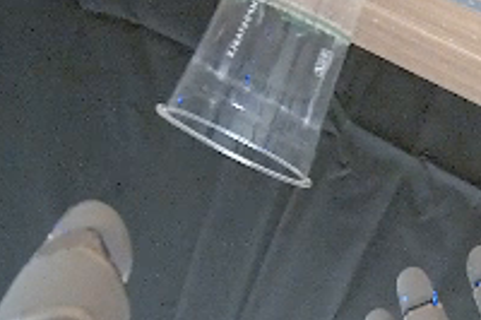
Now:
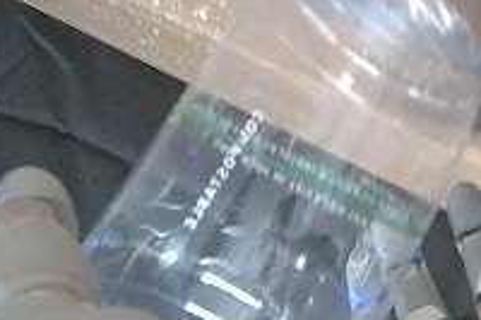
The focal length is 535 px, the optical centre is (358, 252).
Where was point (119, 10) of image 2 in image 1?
out of view
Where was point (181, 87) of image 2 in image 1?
out of view
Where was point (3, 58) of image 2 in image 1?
out of view
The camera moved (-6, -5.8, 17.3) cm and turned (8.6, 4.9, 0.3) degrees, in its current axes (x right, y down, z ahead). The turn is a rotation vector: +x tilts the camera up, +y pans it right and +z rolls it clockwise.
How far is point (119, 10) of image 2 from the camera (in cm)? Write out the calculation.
Match in image 1: out of view, so can't triangulate
Estimated depth: about 33.9 cm
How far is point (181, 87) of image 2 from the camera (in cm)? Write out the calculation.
Match in image 1: out of view, so can't triangulate
Estimated depth: about 49.6 cm
